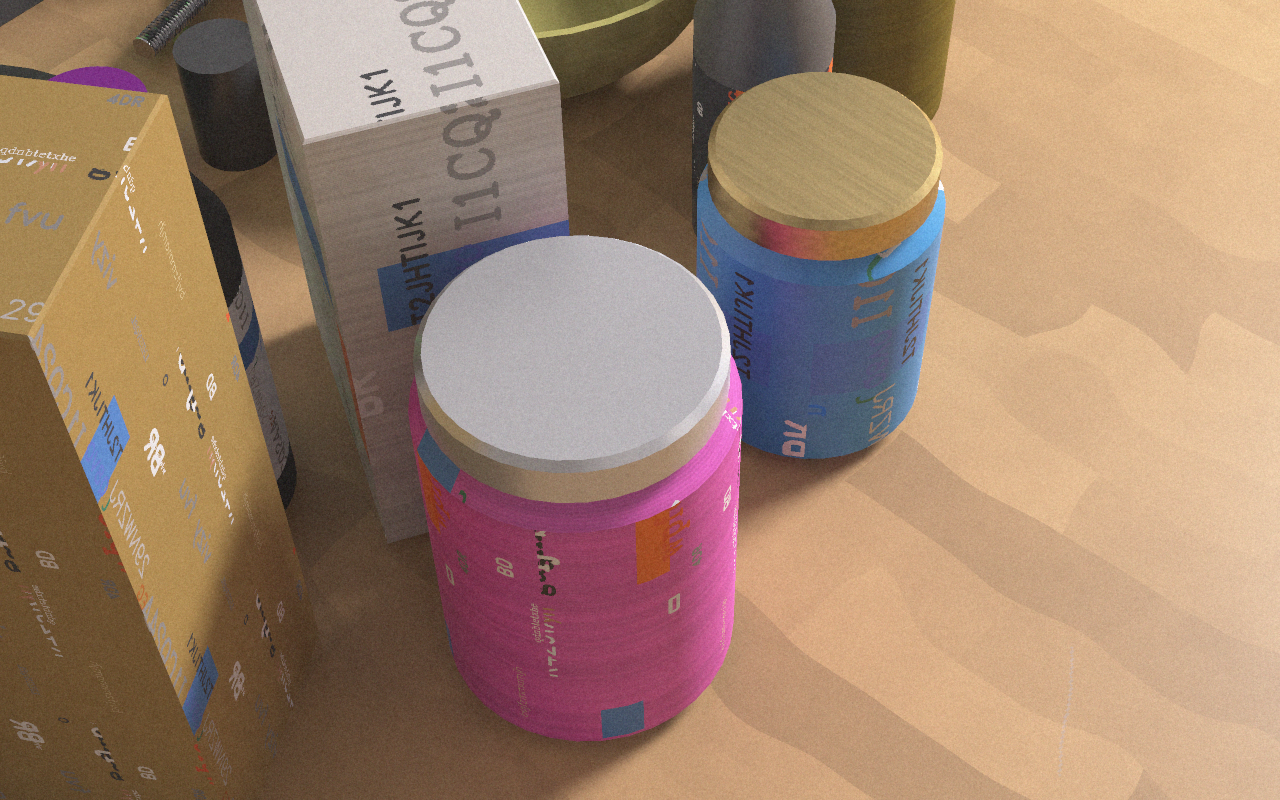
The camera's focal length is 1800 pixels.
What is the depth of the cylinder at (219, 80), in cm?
61.2
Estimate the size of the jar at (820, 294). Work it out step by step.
Physical size ≈ 11.4 cm
Endpoints: (818, 458), (823, 72)
Size in pixels = √((823 - 818)² + (458 - 72)²) = 386 px
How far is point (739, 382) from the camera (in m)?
0.435
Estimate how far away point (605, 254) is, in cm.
43.6
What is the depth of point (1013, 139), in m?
0.639
